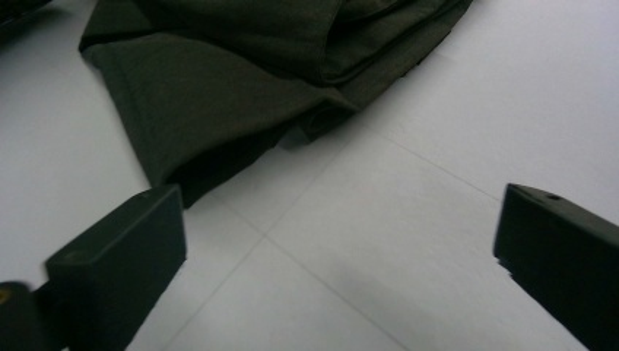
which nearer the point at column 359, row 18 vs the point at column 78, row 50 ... The point at column 359, row 18.
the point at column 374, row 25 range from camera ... 0.200 m.
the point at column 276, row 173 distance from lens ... 0.187 m.
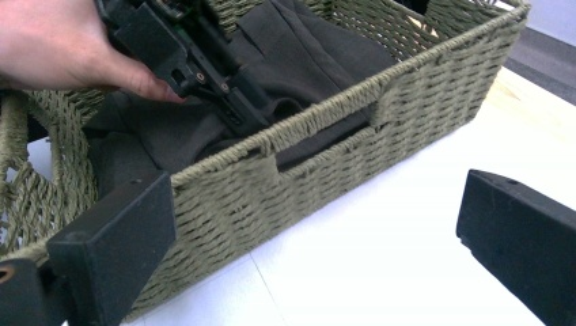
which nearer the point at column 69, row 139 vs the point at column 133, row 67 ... The point at column 133, row 67.
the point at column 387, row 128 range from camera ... 0.230 m.
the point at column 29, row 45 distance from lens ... 0.195 m.
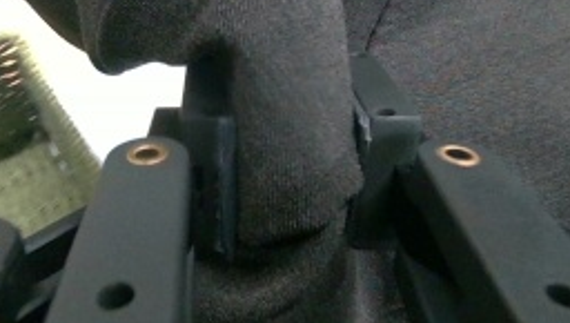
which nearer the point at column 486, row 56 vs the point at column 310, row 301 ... The point at column 310, row 301.
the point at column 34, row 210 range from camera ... 0.302 m.
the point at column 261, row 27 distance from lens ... 0.080 m.
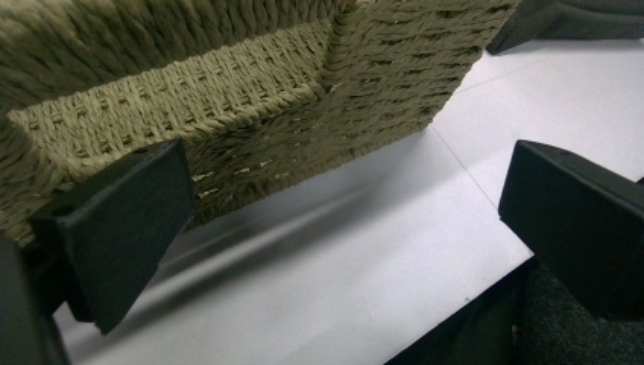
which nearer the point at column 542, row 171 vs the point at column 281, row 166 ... The point at column 542, row 171.
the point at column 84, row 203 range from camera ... 0.057 m.
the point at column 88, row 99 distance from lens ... 0.168 m.
